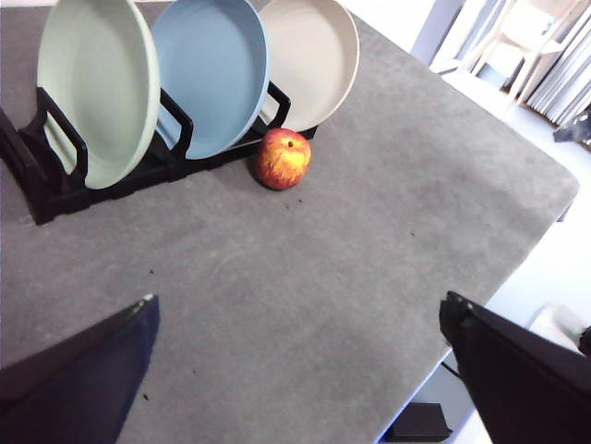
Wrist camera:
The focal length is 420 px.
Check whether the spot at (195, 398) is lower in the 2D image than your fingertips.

Yes.

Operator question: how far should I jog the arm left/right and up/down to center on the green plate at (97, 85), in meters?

Left 0.219 m; up 0.051 m.

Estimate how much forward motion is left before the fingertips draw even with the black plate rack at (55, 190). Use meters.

Around 0.304 m.

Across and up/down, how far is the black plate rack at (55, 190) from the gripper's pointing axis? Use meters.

Left 0.249 m; down 0.047 m.

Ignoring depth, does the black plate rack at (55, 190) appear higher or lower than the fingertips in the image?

Higher.

